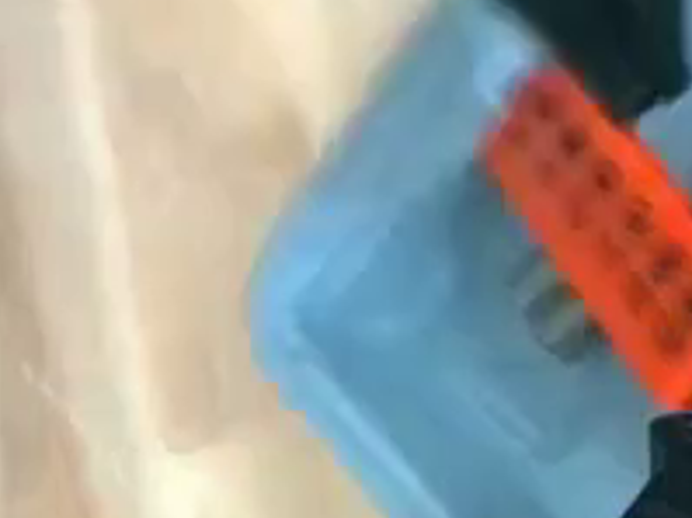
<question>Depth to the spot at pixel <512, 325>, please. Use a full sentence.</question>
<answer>The distance between the lens and the spot at pixel <512, 325> is 5.9 in.</answer>
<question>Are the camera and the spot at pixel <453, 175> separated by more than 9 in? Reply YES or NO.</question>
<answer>NO</answer>
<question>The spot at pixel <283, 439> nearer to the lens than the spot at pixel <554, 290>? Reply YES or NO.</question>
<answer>NO</answer>
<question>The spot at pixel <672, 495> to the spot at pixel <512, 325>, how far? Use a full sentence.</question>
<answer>Taking depth into account, the spot at pixel <672, 495> and the spot at pixel <512, 325> are 2.7 in apart.</answer>
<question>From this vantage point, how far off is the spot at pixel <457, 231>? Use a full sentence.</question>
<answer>Relative to the camera, the spot at pixel <457, 231> sits at a depth of 6.0 in.</answer>
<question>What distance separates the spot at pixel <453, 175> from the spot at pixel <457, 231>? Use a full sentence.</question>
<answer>The distance separating the spot at pixel <453, 175> and the spot at pixel <457, 231> is roughly 0.3 in.</answer>
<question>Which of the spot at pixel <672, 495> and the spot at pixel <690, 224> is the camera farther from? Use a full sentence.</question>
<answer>Of the spot at pixel <672, 495> and the spot at pixel <690, 224>, the more distant from the viewpoint is the spot at pixel <690, 224>.</answer>
